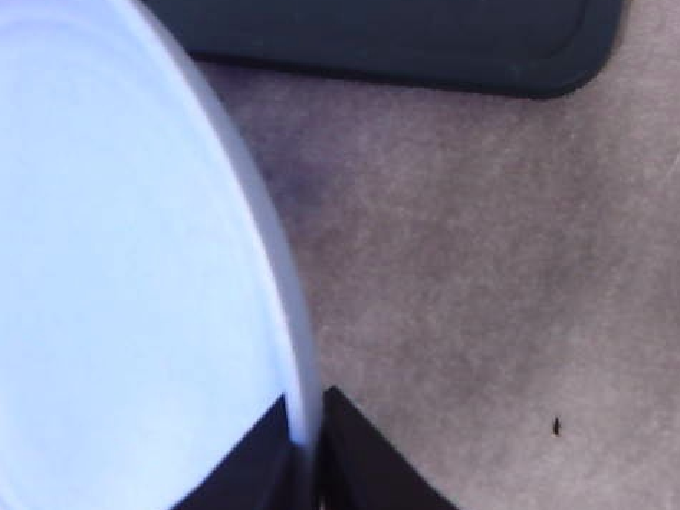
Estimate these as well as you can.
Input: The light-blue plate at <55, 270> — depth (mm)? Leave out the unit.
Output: 167
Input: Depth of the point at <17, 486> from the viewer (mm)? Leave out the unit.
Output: 191
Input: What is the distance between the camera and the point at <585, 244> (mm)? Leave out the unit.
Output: 234
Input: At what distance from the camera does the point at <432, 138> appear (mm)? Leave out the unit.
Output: 258
